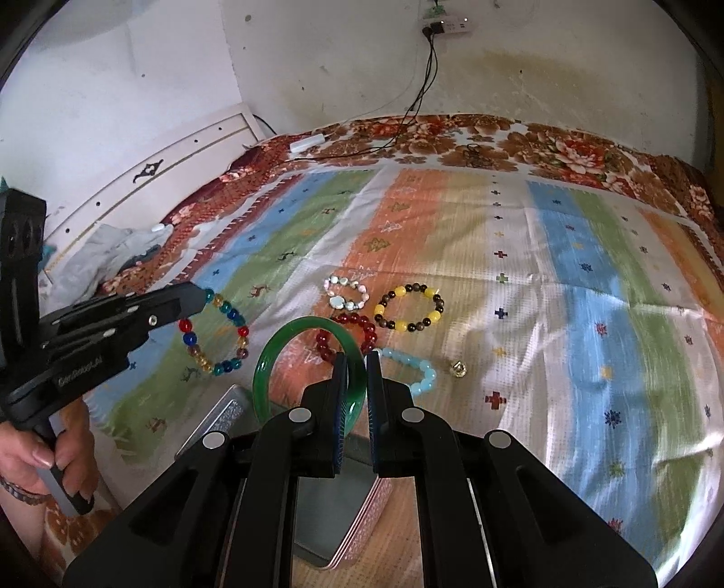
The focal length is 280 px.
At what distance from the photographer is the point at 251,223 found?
59.5 cm

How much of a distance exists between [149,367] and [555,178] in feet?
3.11

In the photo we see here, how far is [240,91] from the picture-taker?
1.01m

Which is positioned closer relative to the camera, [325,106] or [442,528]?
[442,528]

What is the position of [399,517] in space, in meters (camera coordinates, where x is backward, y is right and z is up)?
(-0.161, 0.029, -0.168)

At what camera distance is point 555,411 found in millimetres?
194

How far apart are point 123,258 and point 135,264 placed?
75 millimetres

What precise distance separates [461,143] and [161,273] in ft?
3.00

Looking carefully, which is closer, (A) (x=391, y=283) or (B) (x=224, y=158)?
(A) (x=391, y=283)

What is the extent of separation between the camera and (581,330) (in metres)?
0.25

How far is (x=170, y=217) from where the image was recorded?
740 mm

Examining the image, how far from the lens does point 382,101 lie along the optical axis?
0.88 metres

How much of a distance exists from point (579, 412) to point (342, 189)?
62.6 centimetres

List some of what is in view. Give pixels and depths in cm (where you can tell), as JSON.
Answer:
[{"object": "yellow-and-dark bead bracelet", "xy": [401, 291]}, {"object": "small gold charm", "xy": [457, 369], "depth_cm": 25.7}, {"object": "glass bracelet", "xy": [243, 331]}, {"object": "white shell bracelet", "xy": [337, 301]}, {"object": "pale blue bead bracelet", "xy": [428, 375]}, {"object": "green bangle", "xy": [271, 357]}]

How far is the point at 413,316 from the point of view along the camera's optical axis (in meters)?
0.32

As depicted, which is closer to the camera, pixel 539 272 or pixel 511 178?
pixel 539 272

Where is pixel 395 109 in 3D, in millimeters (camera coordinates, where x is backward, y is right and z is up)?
(-891, 134, 721)

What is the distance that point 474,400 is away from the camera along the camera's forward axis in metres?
0.23
